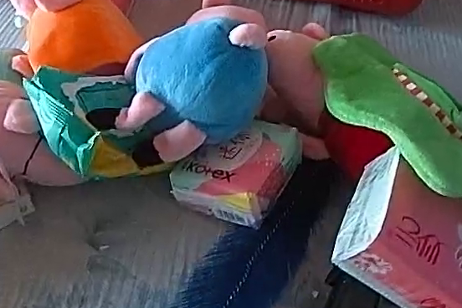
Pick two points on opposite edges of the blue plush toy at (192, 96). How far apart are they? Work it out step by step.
Real span ~ 10.1 cm
Edges: (179, 159), (209, 19)
Span in pixels = sqrt((209 - 179)**2 + (159 - 19)**2) = 143 px
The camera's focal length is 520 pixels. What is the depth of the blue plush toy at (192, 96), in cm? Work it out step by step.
Distance = focal length * real span / span in pixels = 520 * 10.1 / 143 = 36.7 cm
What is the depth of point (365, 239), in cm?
31.0
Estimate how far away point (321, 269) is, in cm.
39.0
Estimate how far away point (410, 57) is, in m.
0.56
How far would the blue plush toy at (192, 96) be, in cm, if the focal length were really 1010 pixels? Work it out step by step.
Distance = focal length * real span / span in pixels = 1010 * 10.1 / 143 = 71.3 cm
